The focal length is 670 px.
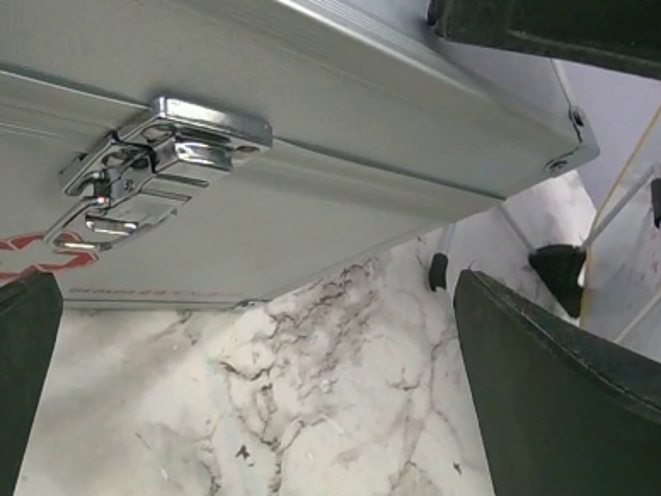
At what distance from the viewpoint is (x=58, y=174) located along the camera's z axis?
14.2cm

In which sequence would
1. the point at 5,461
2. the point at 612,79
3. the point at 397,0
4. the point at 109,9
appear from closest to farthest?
the point at 109,9
the point at 5,461
the point at 397,0
the point at 612,79

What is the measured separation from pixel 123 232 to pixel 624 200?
453 mm

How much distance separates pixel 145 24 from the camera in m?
0.10

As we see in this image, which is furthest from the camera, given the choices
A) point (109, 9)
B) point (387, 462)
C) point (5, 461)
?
point (387, 462)

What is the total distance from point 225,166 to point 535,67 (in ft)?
0.34

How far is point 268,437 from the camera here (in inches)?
11.13

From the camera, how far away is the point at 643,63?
141mm

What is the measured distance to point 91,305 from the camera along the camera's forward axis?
0.23 meters

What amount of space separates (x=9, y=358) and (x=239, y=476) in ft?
0.53

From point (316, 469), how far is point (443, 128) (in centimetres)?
18.6

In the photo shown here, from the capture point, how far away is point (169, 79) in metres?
0.12

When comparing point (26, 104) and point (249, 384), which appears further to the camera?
point (249, 384)

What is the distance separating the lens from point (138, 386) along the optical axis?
0.802ft

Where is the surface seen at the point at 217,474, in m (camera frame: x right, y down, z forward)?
(-0.044, 0.086, 0.257)

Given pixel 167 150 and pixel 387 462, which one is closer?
pixel 167 150

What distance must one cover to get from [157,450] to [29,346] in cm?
12.2

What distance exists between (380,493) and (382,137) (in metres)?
0.22

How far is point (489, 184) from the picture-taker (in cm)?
20.8

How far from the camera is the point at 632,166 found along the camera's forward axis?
55.9 cm

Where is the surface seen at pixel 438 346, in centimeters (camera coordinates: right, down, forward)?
(6.3, 5.8, 40.7)

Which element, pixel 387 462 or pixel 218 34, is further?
pixel 387 462

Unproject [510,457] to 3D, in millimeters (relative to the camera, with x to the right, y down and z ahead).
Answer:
(31, 36, 120)
